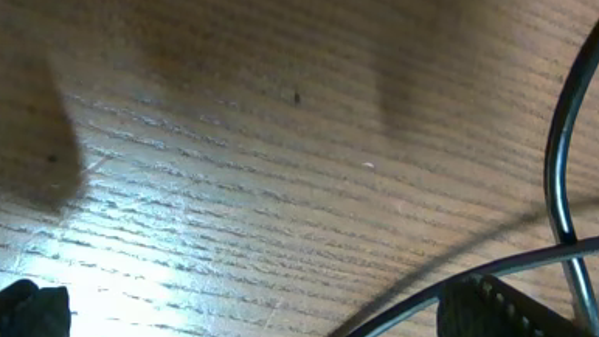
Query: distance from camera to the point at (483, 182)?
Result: 14.5 cm.
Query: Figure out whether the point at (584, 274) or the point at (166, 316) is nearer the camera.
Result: The point at (166, 316).
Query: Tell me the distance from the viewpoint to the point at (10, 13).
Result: 9.2 cm.
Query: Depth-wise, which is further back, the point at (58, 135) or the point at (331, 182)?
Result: The point at (331, 182).
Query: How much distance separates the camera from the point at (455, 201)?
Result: 14.4 cm.
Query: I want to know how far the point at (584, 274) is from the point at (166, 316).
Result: 13.1 cm.
